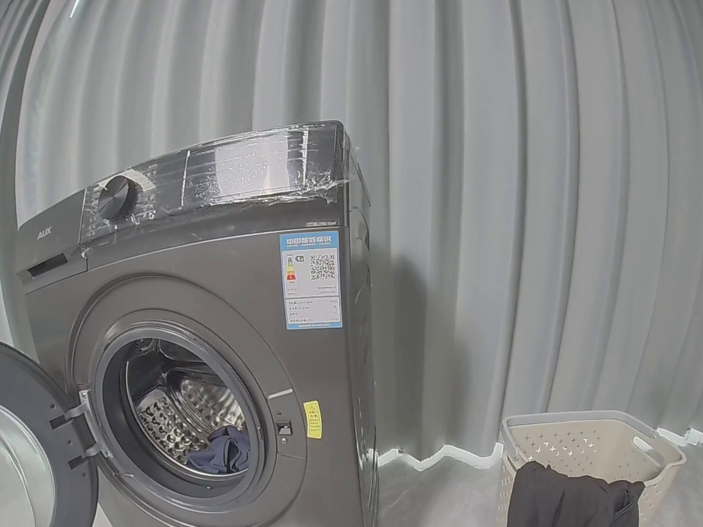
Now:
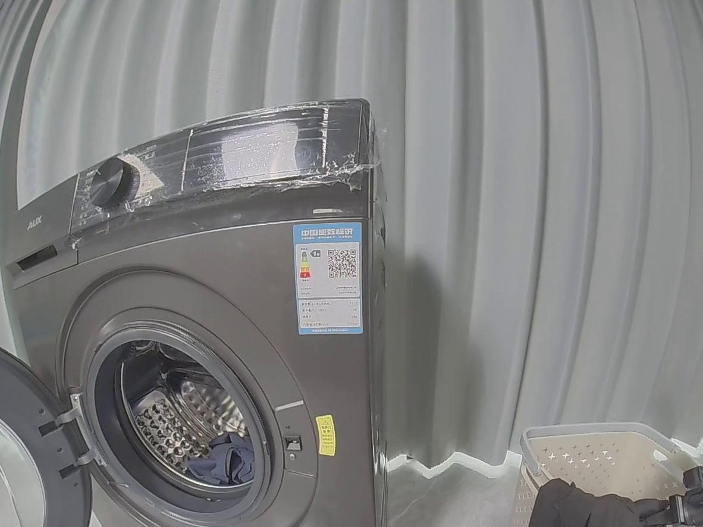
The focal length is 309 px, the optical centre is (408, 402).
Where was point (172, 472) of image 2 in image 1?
[174, 463]
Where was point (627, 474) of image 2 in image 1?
[609, 460]
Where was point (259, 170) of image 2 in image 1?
[249, 187]
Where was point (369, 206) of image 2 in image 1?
[345, 216]
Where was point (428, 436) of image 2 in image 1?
[418, 430]
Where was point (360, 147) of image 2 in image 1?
[335, 165]
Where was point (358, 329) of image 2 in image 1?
[338, 324]
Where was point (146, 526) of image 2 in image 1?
[149, 514]
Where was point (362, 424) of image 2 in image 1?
[345, 409]
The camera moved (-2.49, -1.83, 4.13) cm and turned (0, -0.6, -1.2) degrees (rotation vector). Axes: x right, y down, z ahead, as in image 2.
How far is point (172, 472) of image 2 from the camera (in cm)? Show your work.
Same point in image 1: (174, 463)
Lens distortion: too large to triangulate
Depth by eye ~ 47.5 cm
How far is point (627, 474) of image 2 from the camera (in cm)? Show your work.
Same point in image 1: (609, 460)
Lens distortion: too large to triangulate
Depth by eye ~ 70.1 cm
